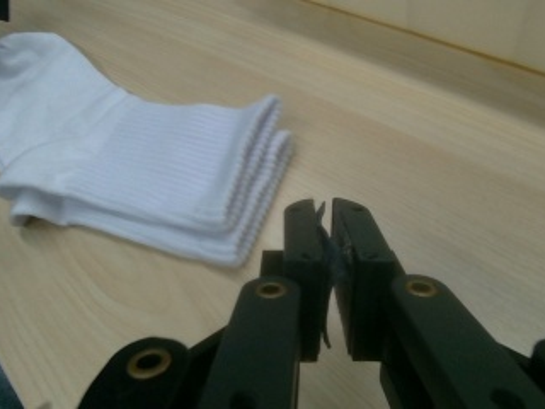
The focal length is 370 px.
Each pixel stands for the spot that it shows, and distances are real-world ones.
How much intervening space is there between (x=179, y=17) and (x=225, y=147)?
0.154 meters

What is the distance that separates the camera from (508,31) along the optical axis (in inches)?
6.31

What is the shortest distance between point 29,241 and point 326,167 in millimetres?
156

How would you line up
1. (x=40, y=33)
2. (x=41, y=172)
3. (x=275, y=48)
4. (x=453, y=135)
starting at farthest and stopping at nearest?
(x=40, y=33)
(x=275, y=48)
(x=41, y=172)
(x=453, y=135)

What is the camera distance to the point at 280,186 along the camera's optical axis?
0.577 ft

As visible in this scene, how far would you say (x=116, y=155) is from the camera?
0.200 meters

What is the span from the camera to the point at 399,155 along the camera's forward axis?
0.552ft

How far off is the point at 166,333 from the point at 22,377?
0.208 ft

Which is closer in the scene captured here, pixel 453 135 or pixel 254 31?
pixel 453 135

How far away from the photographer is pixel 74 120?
0.232 metres

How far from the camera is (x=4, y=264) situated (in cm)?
19.1

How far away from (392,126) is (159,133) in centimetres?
12.1

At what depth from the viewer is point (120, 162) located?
0.646 feet

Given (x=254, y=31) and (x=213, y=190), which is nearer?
(x=213, y=190)

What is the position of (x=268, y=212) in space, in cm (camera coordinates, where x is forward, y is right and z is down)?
(17.0, -0.2, 0.4)

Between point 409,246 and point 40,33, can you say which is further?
point 40,33

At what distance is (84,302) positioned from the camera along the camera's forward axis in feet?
0.552

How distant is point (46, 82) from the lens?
262mm

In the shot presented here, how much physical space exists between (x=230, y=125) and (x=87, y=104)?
11.0 cm

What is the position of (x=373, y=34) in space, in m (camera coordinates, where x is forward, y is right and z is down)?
(0.215, 0.060, -0.100)

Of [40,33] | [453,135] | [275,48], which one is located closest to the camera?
[453,135]

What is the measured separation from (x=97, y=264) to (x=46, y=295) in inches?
1.04

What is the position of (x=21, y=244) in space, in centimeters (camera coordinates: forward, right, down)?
(19.6, -12.9, 2.1)
